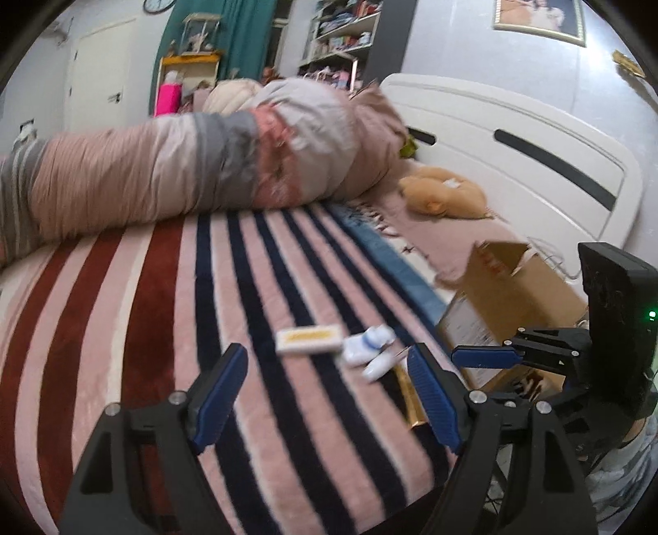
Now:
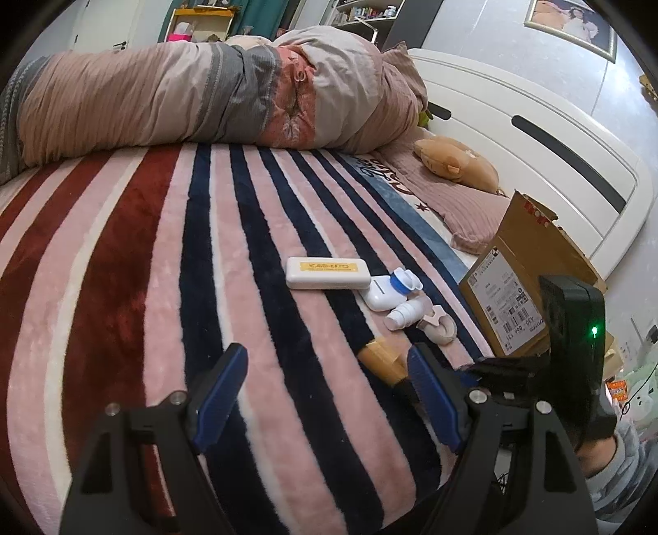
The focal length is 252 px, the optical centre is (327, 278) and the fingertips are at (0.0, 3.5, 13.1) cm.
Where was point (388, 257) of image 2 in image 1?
[367, 313]
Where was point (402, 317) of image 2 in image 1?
[373, 371]
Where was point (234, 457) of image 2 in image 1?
[242, 479]
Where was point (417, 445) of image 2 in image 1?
[383, 464]
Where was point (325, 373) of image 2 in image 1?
[306, 419]
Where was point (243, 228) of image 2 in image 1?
[242, 304]
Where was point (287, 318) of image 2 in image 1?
[278, 379]
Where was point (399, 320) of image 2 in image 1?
[370, 373]
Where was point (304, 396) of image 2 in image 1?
[290, 435]
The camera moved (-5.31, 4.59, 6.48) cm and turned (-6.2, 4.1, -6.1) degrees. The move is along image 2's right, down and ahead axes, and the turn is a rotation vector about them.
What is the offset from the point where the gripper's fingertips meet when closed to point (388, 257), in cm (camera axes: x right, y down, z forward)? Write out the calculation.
Same point in image 1: (367, 313)
Lens distortion: small
Without the rotation = (367, 313) rotated by (6.2, -4.1, 6.1) degrees = (346, 288)
Parallax in x = 346 - 388 = -42 px
Pixels from centre = 346 - 327 = 19 px
Depth = (focal length × move right - pixels from centre × move ahead) / parallax = (252 × (-5.31) - 19 × 6.48) / (-42) = (-1338.12 - 123.12) / (-42) = -1461.24 / (-42) = 34.8 cm
Right of the camera ≈ 8.6 cm
Down from the camera ≈ -3.0 cm
Offset = (right, down, depth) - fingertips = (8.6, -3.0, 34.8) - (0.0, 3.5, 13.1) = (8.6, -6.5, 21.7) cm
Between the fingers? no
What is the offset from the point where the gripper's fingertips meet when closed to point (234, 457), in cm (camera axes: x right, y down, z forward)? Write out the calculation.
Same point in image 1: (242, 479)
Lens distortion: too large to triangulate
Estimated depth ≈ 12.0 cm
Right of the camera ≈ -5.8 cm
Down from the camera ≈ 11.2 cm
Offset = (right, down, depth) - fingertips = (-5.8, 11.2, 12.0) - (0.0, 3.5, 13.1) = (-5.8, 7.7, -1.1) cm
Between the fingers? no
